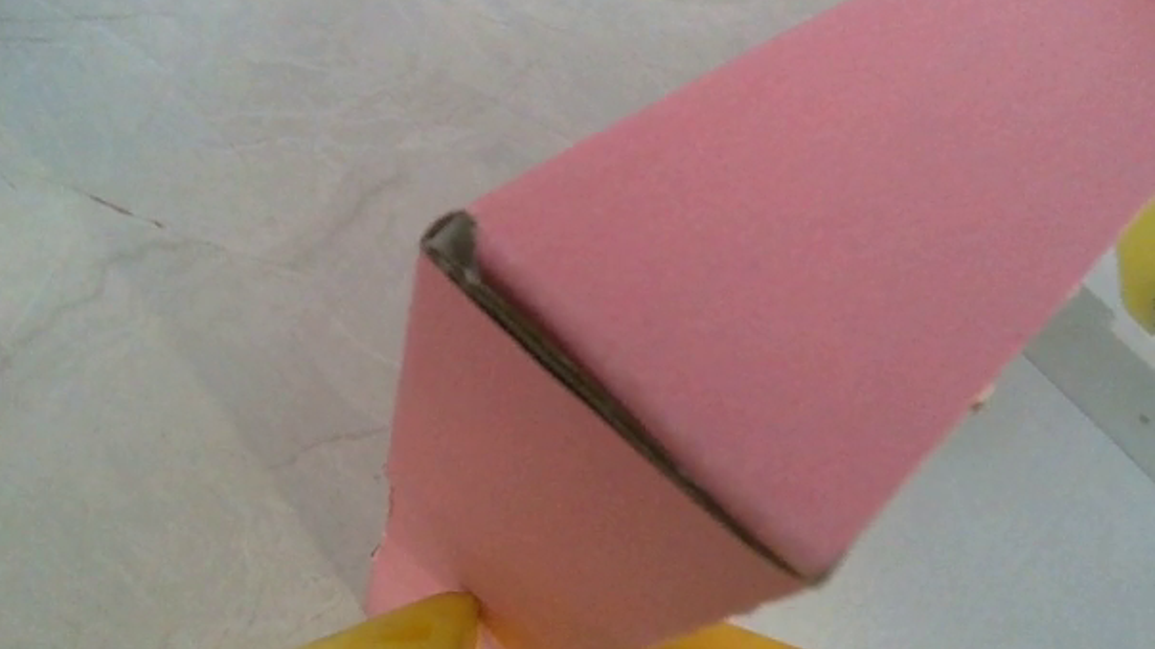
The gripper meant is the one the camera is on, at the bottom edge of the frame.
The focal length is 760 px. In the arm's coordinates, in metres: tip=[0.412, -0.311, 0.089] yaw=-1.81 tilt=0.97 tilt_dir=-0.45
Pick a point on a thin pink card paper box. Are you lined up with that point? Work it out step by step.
Thin pink card paper box: at (692, 345)
Going straight down, the gripper lands at: (537, 633)
Error right in the picture ≈ -0.007 m (measured in the arm's xy plane; from this camera angle, the point appears right of the landing spot)
Error up in the picture ≈ 0.011 m
Picture right, in the arm's axes = (cos(yaw), sin(yaw)) = (cos(-1.81), sin(-1.81)) = (-0.237, -0.972)
Picture up, in the arm's axes = (-sin(yaw), cos(yaw)) = (0.972, -0.237)
Move = error right * picture right + error up * picture up = -0.007 * (-0.237, -0.972) + 0.011 * (0.972, -0.237) = (0.012, 0.004) m
Goal = tip + move = (0.412, -0.311) + (0.012, 0.004) = (0.424, -0.307) m
Distance to move = sqrt(0.012^2 + 0.004^2) = 0.013 m
Lined up (within 0.02 m)? 0.013 < 0.02, so yes
